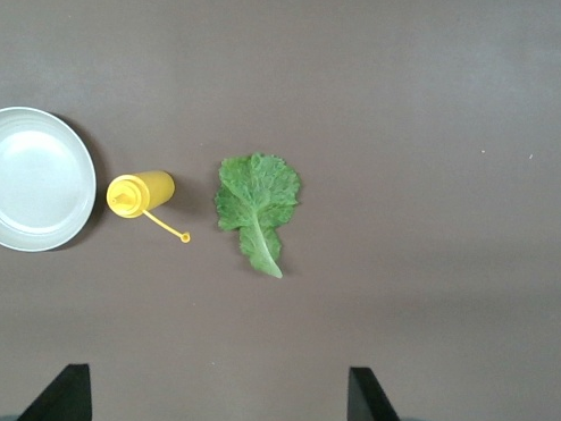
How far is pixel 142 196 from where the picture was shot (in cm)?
46.9

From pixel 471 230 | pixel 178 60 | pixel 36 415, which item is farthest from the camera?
pixel 471 230

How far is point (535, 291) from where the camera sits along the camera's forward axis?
647 millimetres

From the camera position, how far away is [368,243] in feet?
2.069

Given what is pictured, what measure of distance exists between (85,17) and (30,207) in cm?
27.4

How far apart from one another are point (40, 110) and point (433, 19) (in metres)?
0.531

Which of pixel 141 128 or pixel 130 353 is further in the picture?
pixel 130 353

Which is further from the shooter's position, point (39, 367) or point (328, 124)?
point (39, 367)

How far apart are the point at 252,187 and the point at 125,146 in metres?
0.188

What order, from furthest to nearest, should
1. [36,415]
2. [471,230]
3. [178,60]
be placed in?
1. [471,230]
2. [178,60]
3. [36,415]

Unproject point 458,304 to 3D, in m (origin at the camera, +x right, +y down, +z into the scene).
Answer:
(0.256, 0.136, 0.647)

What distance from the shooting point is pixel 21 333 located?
25.23 inches

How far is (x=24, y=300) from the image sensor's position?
633 millimetres

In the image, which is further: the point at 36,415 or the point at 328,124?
the point at 328,124

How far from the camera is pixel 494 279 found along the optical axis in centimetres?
64.3

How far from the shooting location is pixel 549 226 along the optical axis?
0.632m

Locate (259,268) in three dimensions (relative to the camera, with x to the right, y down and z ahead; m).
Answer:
(-0.029, 0.080, 0.603)

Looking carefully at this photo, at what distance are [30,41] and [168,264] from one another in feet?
1.184

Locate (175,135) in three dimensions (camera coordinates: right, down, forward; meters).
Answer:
(-0.145, -0.103, 0.601)

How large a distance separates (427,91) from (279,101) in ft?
0.647

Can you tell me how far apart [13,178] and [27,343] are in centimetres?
25.4

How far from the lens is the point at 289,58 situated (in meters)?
0.589

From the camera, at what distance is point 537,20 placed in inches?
23.23
